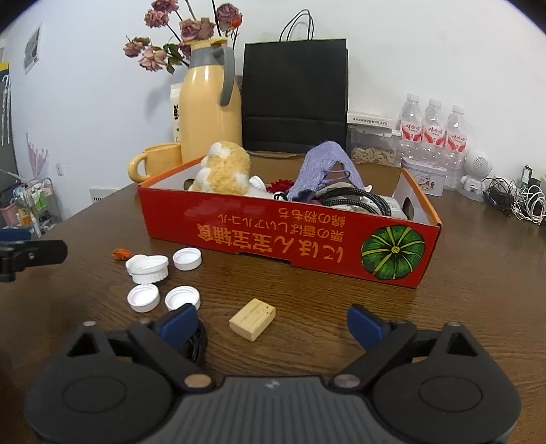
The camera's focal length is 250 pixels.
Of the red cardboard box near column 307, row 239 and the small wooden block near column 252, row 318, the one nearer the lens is the small wooden block.
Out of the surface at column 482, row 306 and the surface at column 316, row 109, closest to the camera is the surface at column 482, row 306.
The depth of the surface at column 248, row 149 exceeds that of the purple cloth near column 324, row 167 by 39 centimeters.
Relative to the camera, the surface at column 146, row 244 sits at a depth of 30 centimeters.
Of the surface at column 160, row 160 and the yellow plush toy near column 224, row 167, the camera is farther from the surface at column 160, row 160.
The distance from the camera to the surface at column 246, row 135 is 59 centimeters.
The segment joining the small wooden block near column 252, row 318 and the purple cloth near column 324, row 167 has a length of 15 centimeters.
